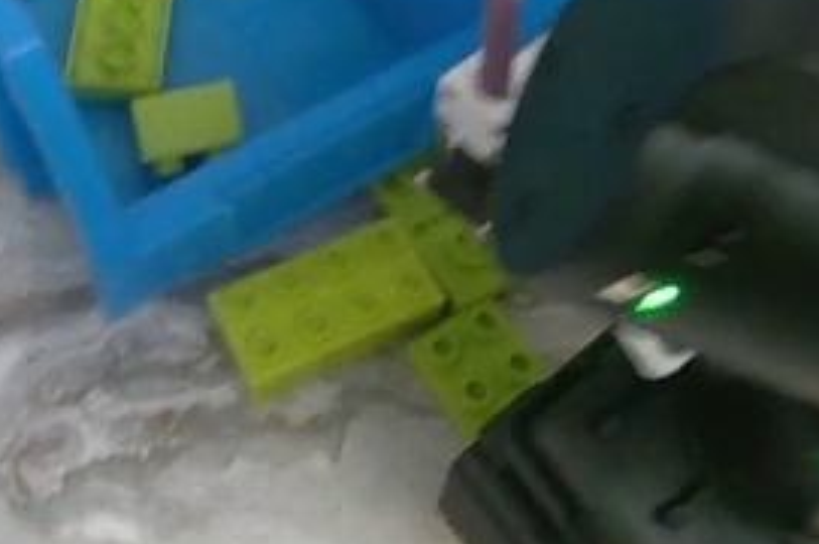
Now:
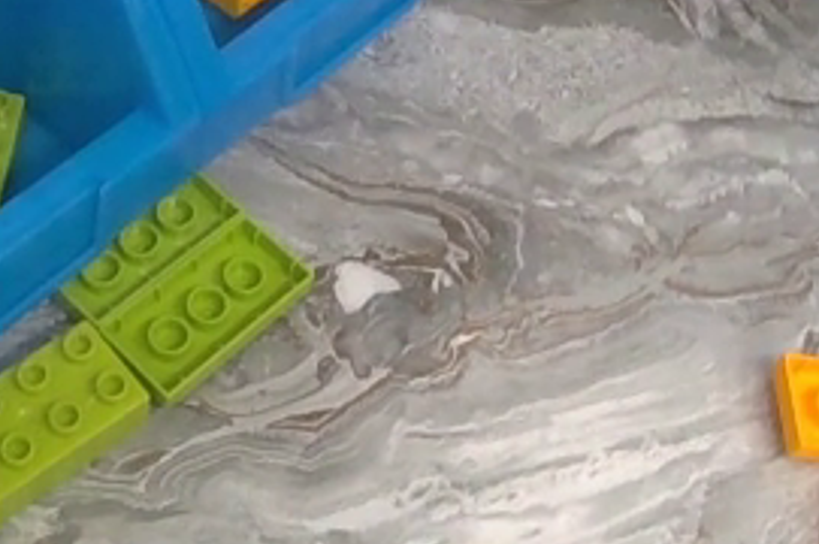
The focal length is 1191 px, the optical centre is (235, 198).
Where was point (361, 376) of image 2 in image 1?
hidden
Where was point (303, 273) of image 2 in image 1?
hidden
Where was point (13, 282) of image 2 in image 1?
[336, 168]
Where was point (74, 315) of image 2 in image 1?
[380, 211]
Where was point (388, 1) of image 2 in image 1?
out of view
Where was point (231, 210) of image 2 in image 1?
hidden
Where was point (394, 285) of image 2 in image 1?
hidden
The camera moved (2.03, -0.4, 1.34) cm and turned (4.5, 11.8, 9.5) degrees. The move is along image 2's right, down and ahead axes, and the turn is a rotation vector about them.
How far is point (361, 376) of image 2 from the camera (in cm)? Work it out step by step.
In image 1: hidden, so can't triangulate
Depth by eye ≈ 37.2 cm
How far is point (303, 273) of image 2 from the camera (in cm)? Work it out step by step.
In image 1: hidden, so can't triangulate
Depth by eye ≈ 37.8 cm
